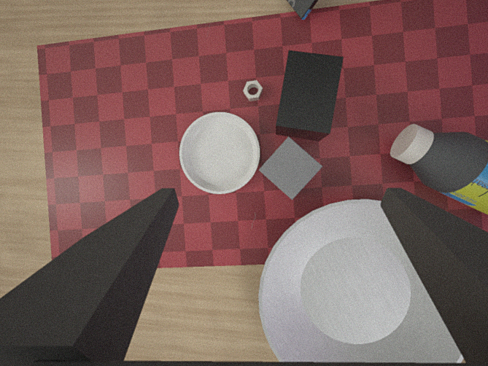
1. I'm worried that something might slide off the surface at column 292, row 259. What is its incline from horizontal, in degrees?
32
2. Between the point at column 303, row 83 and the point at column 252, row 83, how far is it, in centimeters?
6
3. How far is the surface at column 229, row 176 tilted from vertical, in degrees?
90
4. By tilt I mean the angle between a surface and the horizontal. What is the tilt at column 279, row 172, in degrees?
0
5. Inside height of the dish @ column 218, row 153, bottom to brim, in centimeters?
1
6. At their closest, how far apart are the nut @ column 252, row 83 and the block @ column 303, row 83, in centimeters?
2
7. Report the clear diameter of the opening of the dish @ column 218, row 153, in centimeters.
7
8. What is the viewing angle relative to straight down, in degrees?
9
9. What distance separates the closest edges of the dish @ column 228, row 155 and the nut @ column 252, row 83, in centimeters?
2
